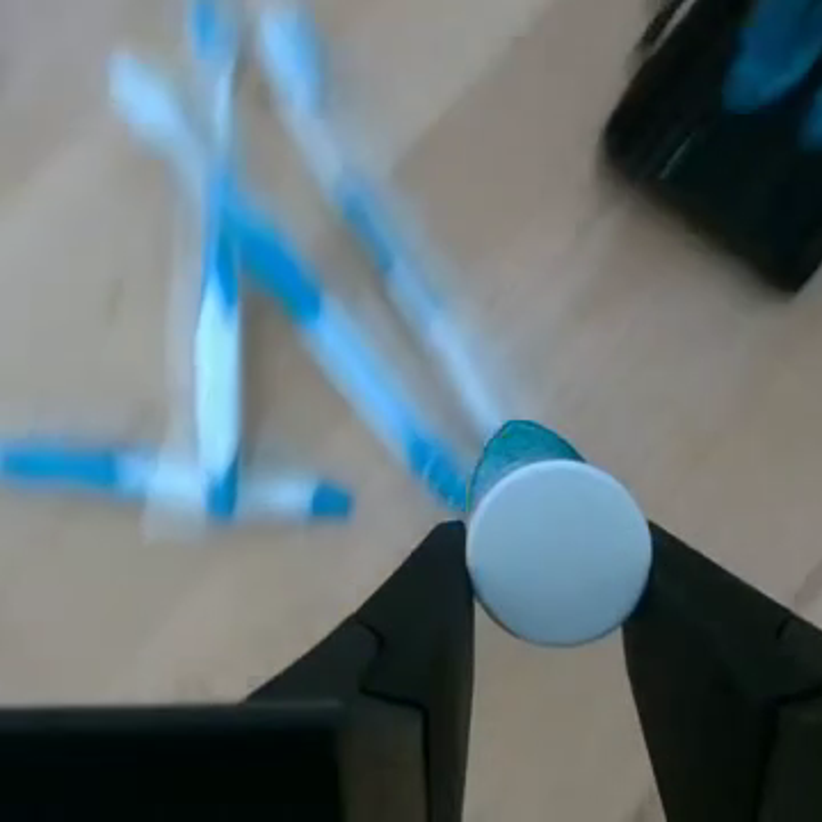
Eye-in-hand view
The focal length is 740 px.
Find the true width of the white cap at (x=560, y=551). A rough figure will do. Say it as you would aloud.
two centimetres
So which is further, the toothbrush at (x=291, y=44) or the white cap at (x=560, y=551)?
the toothbrush
